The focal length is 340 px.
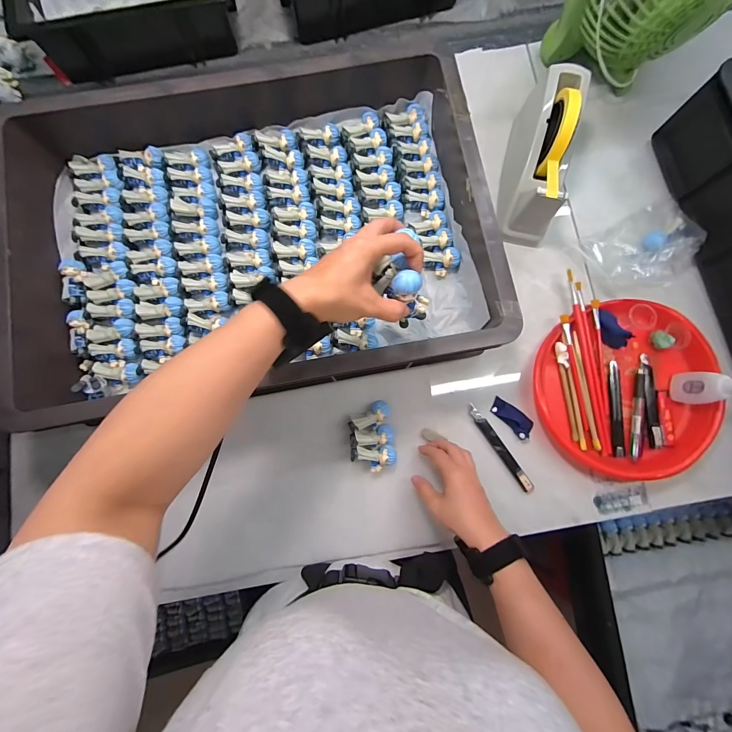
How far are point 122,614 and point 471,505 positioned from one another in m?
0.327

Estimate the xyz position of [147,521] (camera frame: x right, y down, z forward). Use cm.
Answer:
(-15.2, 10.8, 23.7)

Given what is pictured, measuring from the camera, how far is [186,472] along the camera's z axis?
10.05 inches

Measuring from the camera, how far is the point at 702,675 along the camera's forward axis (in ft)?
2.073

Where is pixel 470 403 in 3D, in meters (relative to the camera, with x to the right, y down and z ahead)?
(0.152, 0.054, 0.496)

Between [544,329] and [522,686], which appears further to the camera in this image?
[544,329]

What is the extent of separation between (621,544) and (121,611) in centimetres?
79.3

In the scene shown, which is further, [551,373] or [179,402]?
[551,373]

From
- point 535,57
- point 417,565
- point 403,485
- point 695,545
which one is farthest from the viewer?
point 695,545

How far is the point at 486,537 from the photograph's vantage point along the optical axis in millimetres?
370

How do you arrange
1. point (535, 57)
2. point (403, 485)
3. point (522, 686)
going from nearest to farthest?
point (522, 686) → point (403, 485) → point (535, 57)

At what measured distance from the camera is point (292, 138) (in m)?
0.495

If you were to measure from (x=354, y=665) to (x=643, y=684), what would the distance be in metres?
0.759

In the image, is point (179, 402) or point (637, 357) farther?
point (637, 357)

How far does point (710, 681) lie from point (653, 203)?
0.861 metres

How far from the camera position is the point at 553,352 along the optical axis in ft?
1.630

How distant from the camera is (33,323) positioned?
41.1 centimetres

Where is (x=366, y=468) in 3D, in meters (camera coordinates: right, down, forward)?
(0.001, 0.145, 0.482)

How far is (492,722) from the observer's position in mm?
199

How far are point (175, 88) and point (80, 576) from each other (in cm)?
53.3

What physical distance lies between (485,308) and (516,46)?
0.508 m

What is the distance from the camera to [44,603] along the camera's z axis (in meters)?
0.162

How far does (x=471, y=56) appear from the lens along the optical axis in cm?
57.1
